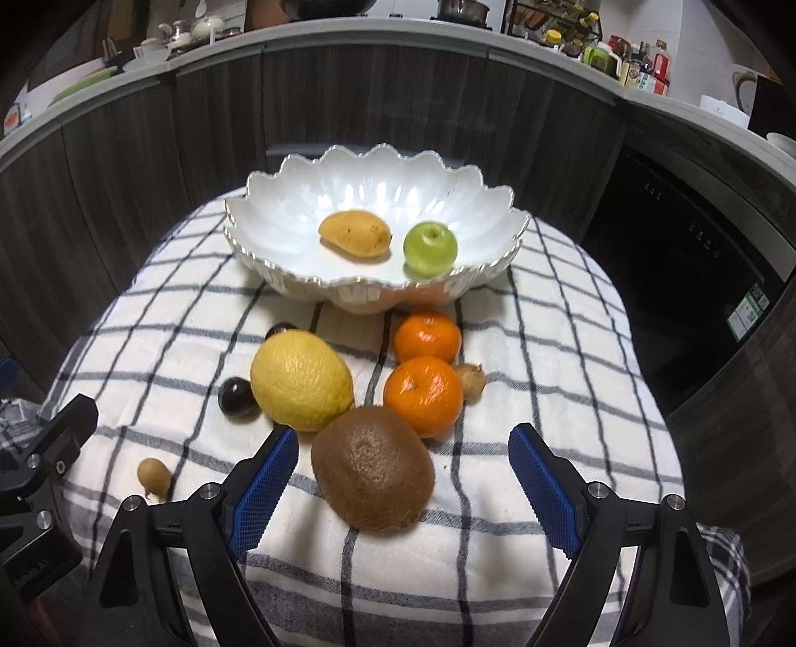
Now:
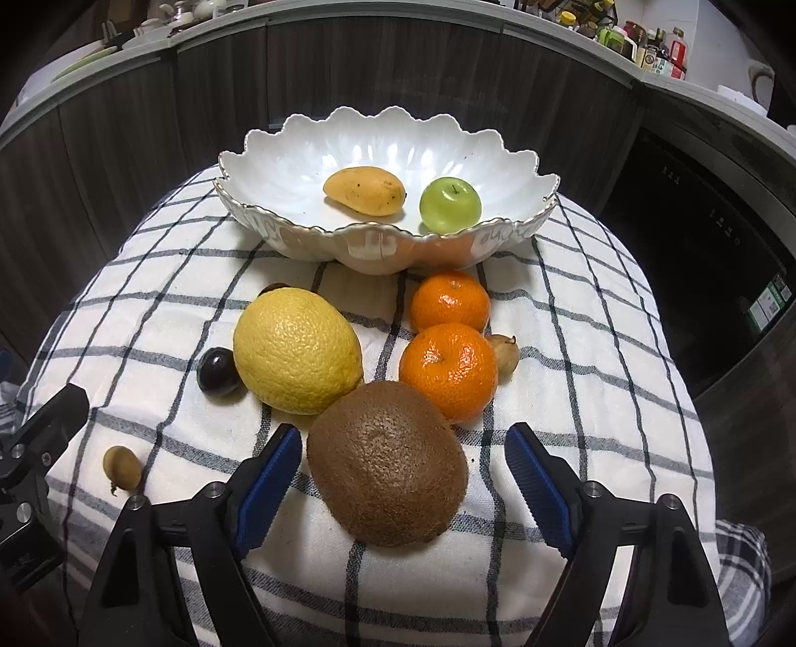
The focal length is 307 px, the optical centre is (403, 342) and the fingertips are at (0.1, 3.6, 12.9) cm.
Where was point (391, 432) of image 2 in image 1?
[373, 442]
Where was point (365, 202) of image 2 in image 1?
[355, 245]
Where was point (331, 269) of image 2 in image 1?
[326, 307]
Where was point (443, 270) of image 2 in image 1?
[421, 309]
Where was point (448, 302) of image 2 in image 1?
[423, 338]
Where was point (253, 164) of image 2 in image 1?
[256, 208]
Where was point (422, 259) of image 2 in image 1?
[402, 302]
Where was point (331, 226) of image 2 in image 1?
[326, 276]
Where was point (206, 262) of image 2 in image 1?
[217, 297]
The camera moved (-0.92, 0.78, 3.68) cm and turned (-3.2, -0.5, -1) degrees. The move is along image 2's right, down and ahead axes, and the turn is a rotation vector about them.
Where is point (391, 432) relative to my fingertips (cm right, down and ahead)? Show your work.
In image 1: (373, 442)
Lens distortion: too large to triangulate
Depth by eye: about 9.5 cm
Right of the camera = (x - centre x) * depth / focal length = (391 - 403) * 9.5 / 307 = -0.4 cm
Down from the camera = (y - centre y) * depth / focal length = (432 - 342) * 9.5 / 307 = 2.8 cm
From the fingertips = (right, down, depth) - fingertips = (-0.4, 2.8, 9.5) - (0.1, 3.6, 12.9) = (-0.5, -0.8, -3.4) cm
Would closing now pinch that exact spot? maybe
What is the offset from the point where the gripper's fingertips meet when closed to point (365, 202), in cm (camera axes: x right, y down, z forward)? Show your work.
In image 1: (355, 245)
Lens distortion: too large to triangulate
Depth by eye: about 22.1 cm
Right of the camera: about -2.9 cm
Down from the camera: about -10.9 cm
From the fingertips = (right, down, depth) - fingertips = (-2.9, -10.9, 22.1) - (0.1, 3.6, 12.9) = (-3.0, -14.5, 9.2) cm
Would closing now pinch that exact spot? no
